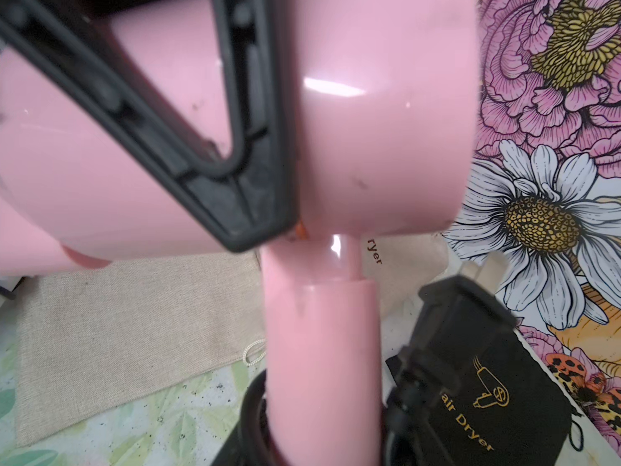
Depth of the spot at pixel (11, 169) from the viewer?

7.2 cm

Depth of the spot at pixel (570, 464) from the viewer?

36.4 cm

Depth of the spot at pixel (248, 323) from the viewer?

33.8 cm

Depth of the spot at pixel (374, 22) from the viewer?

5.2 cm

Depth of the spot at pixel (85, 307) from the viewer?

30.5 cm

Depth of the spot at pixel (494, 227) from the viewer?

47.8 cm

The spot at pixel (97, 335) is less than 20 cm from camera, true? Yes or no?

no

